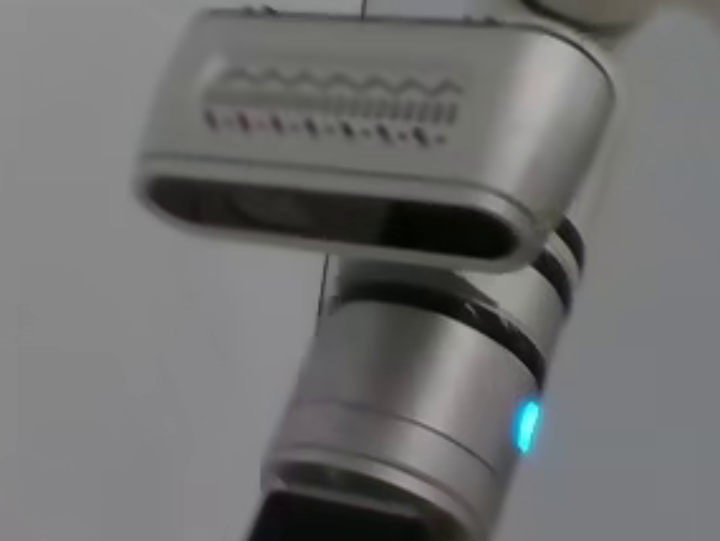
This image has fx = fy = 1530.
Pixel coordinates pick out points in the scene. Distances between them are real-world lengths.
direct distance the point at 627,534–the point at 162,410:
298 millimeters
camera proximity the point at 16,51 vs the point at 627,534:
the point at 16,51
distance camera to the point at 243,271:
924 millimeters
